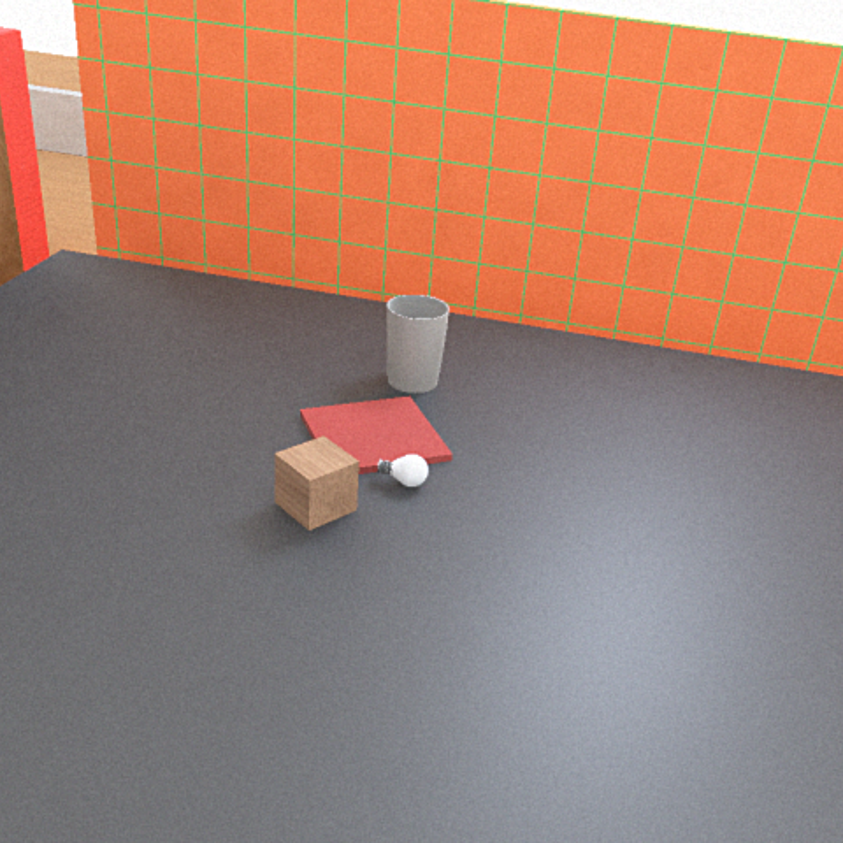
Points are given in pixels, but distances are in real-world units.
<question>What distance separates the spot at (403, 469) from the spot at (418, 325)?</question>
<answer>171 mm.</answer>
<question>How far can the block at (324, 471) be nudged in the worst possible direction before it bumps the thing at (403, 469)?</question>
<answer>36 mm.</answer>
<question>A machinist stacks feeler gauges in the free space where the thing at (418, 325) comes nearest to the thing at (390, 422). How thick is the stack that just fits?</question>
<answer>19 mm.</answer>
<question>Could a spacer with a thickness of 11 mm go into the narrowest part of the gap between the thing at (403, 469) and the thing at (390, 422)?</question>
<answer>No.</answer>
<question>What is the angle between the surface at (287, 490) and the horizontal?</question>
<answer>90 deg.</answer>
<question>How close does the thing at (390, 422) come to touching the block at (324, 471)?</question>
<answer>12 mm.</answer>
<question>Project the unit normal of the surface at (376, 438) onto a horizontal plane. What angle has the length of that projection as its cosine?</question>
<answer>90 deg.</answer>
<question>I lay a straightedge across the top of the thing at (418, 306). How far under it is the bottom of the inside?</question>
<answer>72 mm.</answer>
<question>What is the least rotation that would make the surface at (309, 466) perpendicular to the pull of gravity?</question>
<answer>1 deg.</answer>
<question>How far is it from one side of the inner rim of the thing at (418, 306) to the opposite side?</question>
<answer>56 mm.</answer>
